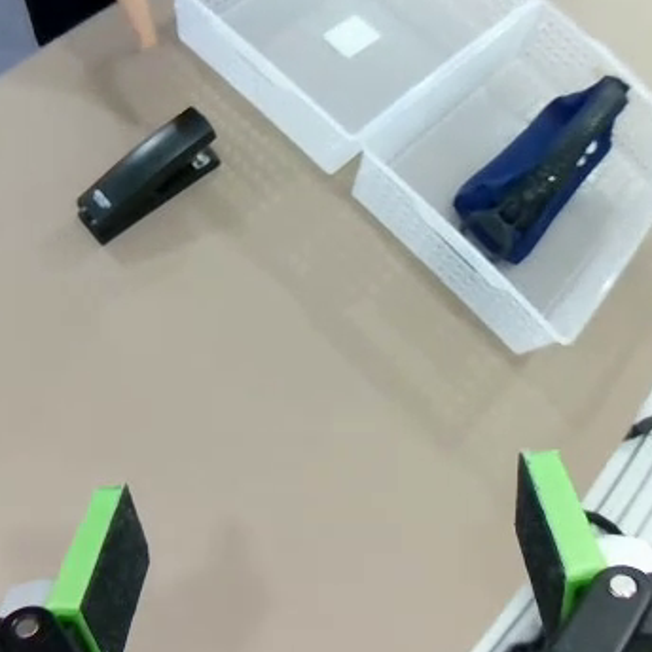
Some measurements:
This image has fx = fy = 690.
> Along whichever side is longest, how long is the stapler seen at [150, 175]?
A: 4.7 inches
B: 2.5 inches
A
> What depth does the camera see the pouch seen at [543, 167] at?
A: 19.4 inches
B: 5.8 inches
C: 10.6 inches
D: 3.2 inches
A
